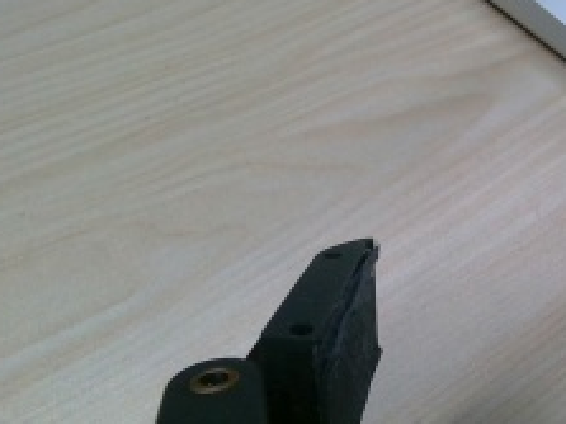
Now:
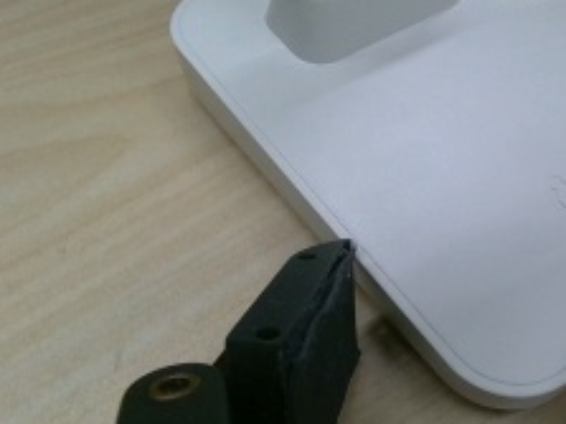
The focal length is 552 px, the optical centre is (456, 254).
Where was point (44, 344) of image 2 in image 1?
[493, 205]
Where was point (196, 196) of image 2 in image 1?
[549, 128]
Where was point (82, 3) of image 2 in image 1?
[427, 15]
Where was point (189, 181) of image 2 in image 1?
[540, 120]
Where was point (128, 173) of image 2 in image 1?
[501, 115]
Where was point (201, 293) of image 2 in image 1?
out of view
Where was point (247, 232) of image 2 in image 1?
out of view
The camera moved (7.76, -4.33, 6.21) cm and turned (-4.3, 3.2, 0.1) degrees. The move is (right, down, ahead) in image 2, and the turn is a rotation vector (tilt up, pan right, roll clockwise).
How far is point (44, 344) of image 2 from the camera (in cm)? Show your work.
In image 1: (493, 205)
Lens distortion: small
Without the rotation = (493, 205) rotated by (4.3, -3.2, -0.1) degrees = (462, 163)
Disparity in x = 462 - 44 = 418 px
Pixels from centre = 462 - 456 = 6 px
Depth = (focal length * move right - pixels from centre * move ahead) / disparity = (552 * 7.76 - 6 * 6.21) / 418 = (4283.52 - 37.26) / 418 = 4246.26 / 418 = 10.2 cm
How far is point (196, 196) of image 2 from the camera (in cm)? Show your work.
In image 1: (549, 128)
Lens distortion: small
Without the rotation = (549, 128) rotated by (4.3, -3.2, -0.1) degrees = (519, 85)
Disparity in x = 519 - 196 = 323 px
Pixels from centre = 519 - 456 = 63 px
Depth = (focal length * move right - pixels from centre * move ahead) / disparity = (552 * 7.76 - 63 * 6.21) / 323 = (4283.52 - 391.23) / 323 = 3892.29 / 323 = 12.1 cm
